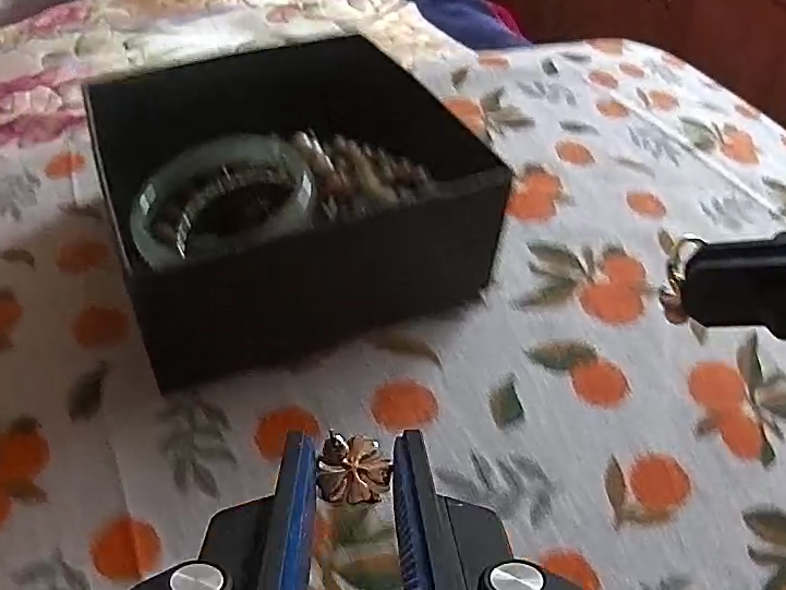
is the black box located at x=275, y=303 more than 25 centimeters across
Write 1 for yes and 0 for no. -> 0
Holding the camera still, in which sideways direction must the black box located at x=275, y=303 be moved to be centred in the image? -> right
